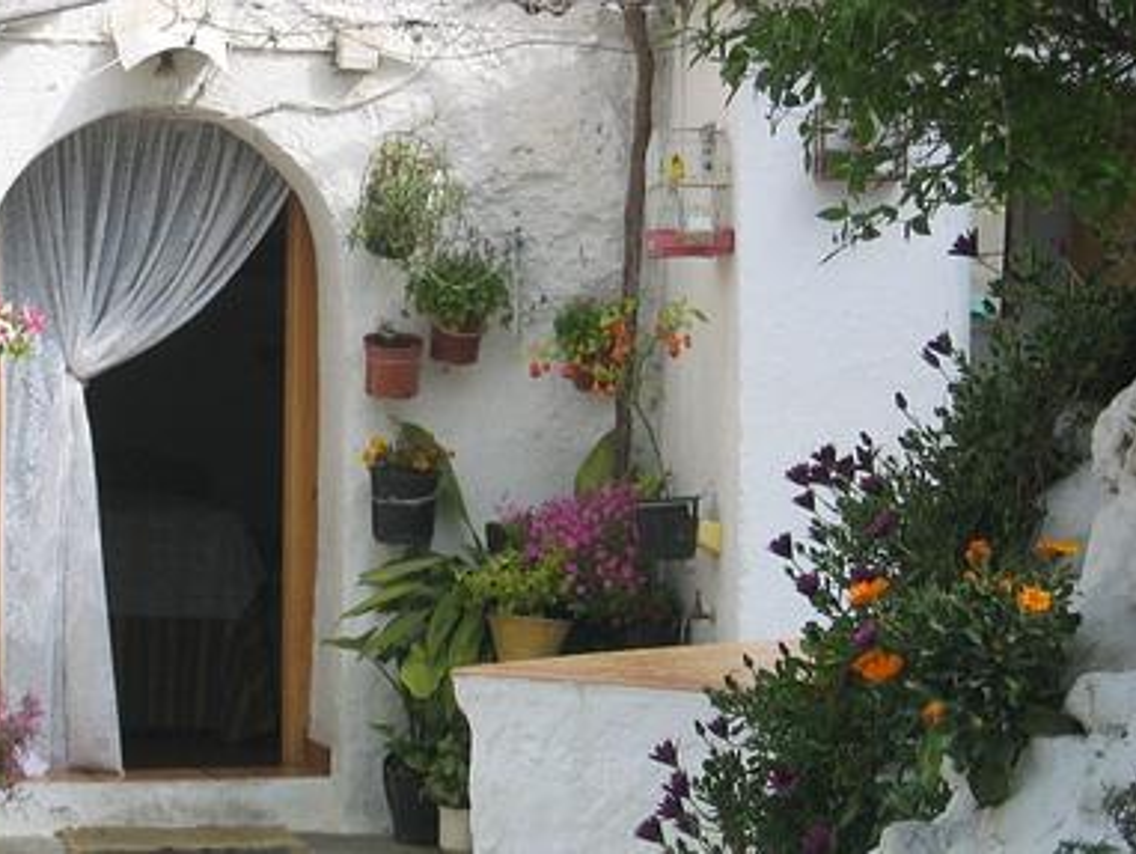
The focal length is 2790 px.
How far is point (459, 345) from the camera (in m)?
9.92
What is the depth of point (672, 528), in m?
9.49
